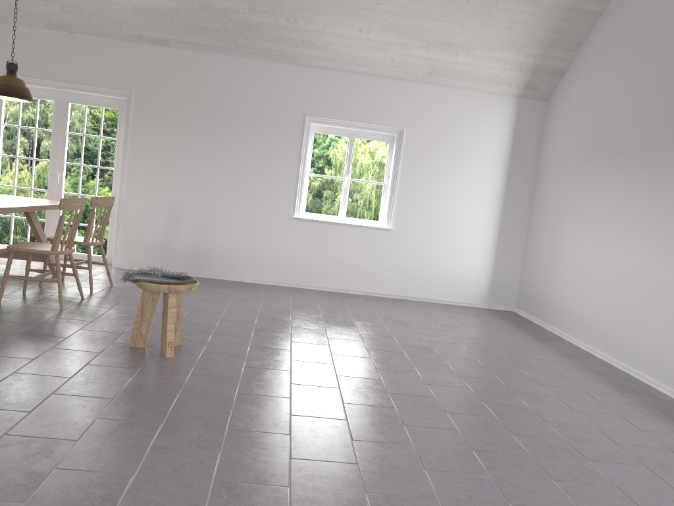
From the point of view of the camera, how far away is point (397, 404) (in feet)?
11.3

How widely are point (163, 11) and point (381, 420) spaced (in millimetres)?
5199

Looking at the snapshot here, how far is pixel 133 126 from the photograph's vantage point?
6.84 metres

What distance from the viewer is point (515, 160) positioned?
7230 millimetres

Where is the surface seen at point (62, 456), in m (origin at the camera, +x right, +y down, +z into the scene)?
(-1.10, 0.82, 2.35)

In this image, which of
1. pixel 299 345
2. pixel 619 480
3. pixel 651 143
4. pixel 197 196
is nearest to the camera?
pixel 619 480

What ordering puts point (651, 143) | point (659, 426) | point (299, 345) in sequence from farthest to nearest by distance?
point (651, 143) → point (299, 345) → point (659, 426)

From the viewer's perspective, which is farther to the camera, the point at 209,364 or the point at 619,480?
the point at 209,364

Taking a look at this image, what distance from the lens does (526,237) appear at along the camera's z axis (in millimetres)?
7348

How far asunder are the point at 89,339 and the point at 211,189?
330 centimetres

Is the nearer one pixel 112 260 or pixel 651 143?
pixel 651 143

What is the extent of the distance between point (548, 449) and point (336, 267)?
438 cm

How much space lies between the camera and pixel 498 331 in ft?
19.7

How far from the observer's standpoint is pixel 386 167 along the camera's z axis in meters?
7.31

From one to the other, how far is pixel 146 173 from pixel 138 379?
410cm

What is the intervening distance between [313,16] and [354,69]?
0.85 metres

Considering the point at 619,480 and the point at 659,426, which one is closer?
the point at 619,480

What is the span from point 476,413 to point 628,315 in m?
2.33

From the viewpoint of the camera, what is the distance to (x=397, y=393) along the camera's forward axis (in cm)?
365

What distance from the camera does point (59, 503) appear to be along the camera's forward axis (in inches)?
79.8

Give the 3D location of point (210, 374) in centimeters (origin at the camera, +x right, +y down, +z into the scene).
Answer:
(-77, 74, 357)

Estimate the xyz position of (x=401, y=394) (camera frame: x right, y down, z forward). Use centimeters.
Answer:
(40, 88, 363)

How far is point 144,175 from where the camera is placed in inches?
272
